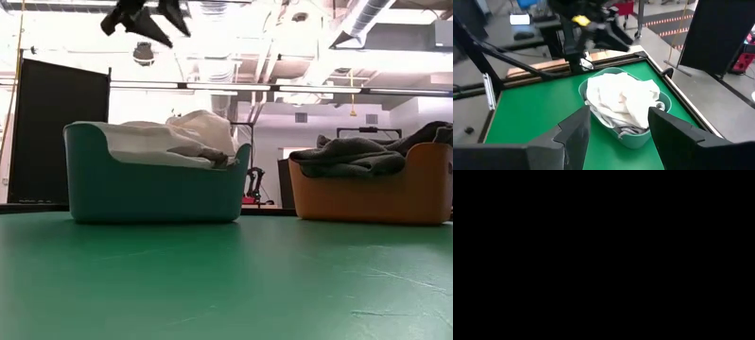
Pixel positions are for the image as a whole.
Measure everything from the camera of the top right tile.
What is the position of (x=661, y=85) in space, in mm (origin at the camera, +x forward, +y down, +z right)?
(674, -1, 245)

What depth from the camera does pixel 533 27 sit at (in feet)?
3.57

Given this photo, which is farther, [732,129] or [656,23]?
[656,23]

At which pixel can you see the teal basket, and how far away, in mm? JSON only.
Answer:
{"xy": [642, 137], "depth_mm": 414}

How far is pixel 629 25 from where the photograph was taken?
326.7 centimetres

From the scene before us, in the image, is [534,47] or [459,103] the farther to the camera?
[459,103]

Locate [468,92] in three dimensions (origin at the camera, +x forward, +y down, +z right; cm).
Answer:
(70.6, 3.2, -64.4)

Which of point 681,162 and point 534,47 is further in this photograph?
point 534,47

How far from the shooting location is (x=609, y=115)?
437mm

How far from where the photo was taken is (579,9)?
12.74 inches

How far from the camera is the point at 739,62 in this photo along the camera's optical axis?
1.80m

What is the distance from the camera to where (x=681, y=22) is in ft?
10.56

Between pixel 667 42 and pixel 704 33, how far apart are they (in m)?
0.98

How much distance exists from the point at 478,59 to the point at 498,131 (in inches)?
11.46

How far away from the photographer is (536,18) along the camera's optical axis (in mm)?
935

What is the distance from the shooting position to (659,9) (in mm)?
4129

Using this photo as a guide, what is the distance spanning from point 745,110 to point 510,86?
204.7 centimetres

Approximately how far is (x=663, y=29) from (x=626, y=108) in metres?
3.21
